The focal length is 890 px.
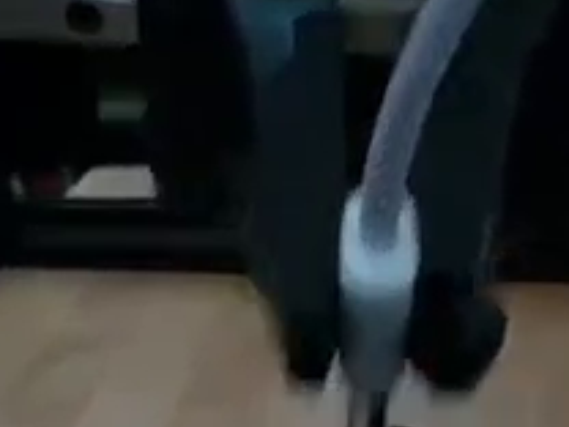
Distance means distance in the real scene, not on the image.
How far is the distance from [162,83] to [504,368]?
0.318 meters

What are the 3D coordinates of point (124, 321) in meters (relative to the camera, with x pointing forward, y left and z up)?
(0.474, 0.087, -0.059)

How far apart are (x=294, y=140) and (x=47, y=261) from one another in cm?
45.6

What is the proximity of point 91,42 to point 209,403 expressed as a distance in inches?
10.66

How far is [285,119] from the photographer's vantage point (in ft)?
0.362

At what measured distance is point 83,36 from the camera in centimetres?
15.6

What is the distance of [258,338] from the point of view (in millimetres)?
454

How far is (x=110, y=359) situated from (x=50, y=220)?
0.501 ft

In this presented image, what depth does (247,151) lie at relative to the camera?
11.4 centimetres

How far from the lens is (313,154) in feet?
0.351

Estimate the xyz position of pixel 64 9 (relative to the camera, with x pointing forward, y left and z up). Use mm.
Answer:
(153, 37, 34)

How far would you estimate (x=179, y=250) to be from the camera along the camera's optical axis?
52.6cm

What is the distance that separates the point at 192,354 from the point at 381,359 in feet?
1.174

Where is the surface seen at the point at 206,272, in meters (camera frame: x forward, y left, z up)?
(0.524, 0.047, -0.036)

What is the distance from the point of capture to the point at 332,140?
10.8 centimetres

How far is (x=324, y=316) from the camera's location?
92 mm

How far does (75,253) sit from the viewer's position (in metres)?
0.536
